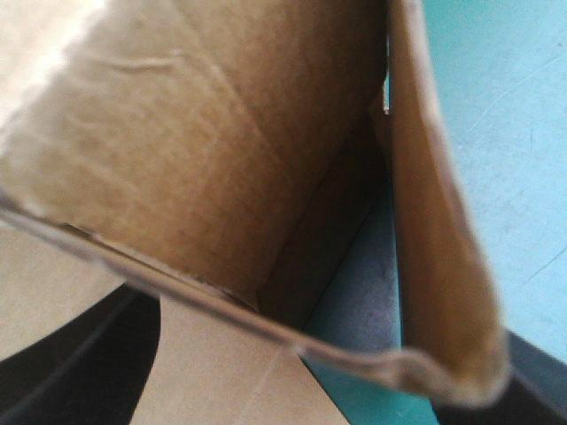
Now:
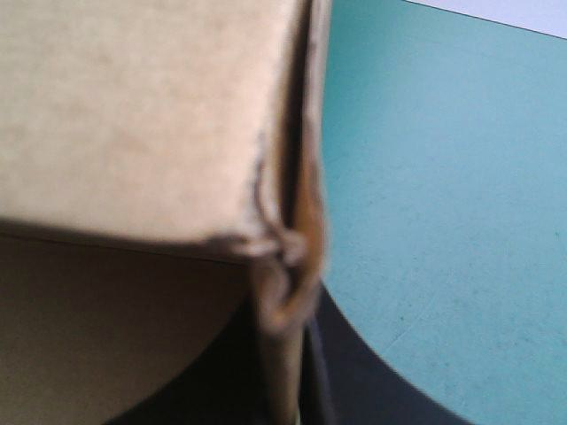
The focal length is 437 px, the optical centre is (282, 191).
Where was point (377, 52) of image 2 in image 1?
out of view
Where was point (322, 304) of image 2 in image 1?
on the gripper
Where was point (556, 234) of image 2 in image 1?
out of view
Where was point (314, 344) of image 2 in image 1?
on the gripper
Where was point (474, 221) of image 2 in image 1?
out of view
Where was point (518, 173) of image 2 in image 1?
out of view
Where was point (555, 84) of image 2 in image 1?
out of view
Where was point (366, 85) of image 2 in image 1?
out of view
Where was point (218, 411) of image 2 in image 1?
on the gripper
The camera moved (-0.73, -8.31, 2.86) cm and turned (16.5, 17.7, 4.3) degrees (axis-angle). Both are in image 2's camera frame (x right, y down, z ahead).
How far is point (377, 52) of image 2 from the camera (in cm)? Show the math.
In image 1: out of view, so can't triangulate
Depth: about 38.4 cm
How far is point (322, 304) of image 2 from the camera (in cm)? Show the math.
In image 1: it moves with the camera, so can't triangulate
Depth: about 10.2 cm
